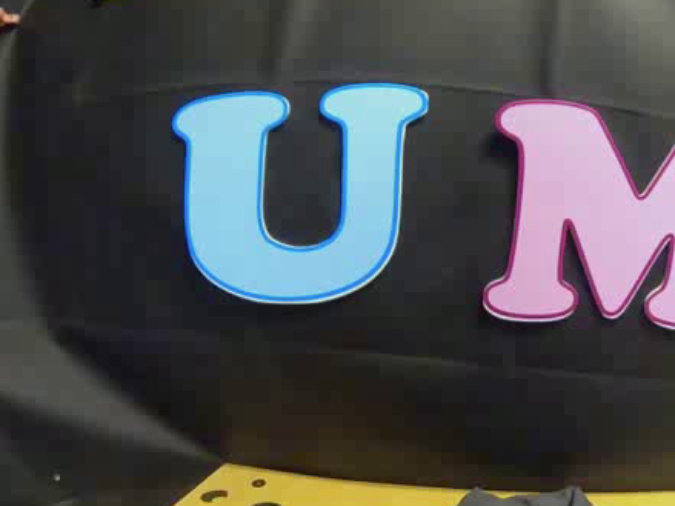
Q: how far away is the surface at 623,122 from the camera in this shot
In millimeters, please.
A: 505 mm.
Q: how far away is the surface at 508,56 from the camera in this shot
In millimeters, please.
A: 544 mm.
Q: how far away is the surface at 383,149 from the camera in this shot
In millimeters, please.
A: 591 mm.
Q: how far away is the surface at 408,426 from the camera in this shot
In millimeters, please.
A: 637 mm.
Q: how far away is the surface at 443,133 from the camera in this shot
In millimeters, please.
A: 574 mm.
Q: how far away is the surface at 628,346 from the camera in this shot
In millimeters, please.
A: 528 mm.
